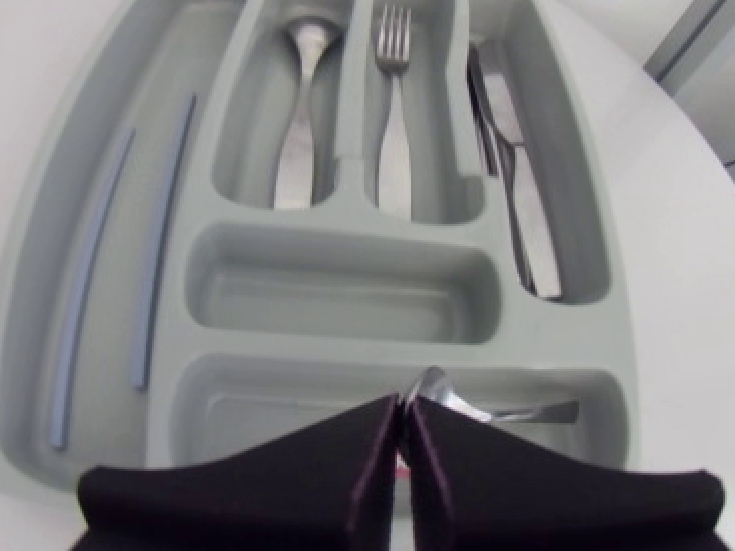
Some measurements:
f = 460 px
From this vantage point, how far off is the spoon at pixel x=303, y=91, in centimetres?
That's 26.6cm.

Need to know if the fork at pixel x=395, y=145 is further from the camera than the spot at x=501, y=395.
yep

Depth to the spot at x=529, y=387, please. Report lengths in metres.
Depth: 0.187m.

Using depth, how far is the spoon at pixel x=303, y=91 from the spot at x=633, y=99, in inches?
12.0in

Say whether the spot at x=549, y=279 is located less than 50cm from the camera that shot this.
yep

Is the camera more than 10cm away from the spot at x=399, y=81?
yep

